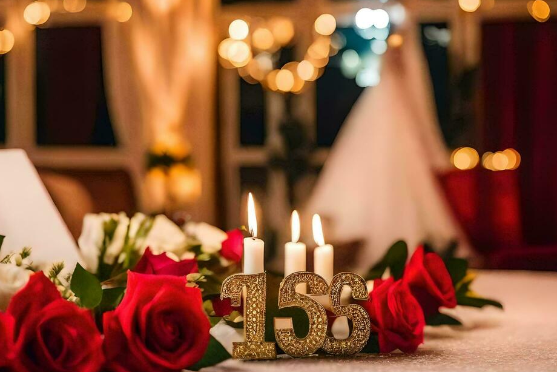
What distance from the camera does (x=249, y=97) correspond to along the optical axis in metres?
6.01

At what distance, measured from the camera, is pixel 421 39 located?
564cm

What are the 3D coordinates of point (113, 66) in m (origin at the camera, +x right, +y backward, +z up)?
(-1.05, -5.33, 0.76)

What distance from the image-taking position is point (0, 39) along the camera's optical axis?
5.14 m

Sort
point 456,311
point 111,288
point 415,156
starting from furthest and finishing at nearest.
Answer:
point 415,156, point 456,311, point 111,288

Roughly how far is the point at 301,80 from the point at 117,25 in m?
1.35

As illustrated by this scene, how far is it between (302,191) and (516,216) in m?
1.66

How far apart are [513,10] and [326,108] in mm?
1419

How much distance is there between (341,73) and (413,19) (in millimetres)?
647

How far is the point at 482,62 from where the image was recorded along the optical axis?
5.42m

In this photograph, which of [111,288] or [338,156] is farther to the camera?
[338,156]

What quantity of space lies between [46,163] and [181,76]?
1038 millimetres

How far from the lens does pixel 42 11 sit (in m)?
5.29

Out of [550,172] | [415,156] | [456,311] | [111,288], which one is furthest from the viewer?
[550,172]

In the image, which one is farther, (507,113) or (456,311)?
(507,113)

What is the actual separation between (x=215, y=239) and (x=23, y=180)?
597mm

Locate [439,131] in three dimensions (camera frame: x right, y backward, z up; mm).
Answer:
(1005, -5276, 342)

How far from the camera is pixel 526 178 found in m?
5.23

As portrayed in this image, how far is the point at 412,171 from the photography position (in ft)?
13.4

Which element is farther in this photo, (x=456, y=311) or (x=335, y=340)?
(x=456, y=311)

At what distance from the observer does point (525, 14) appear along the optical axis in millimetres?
5338

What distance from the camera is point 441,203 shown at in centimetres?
408

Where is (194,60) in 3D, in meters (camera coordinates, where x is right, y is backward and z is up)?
(-0.56, -5.58, 0.84)
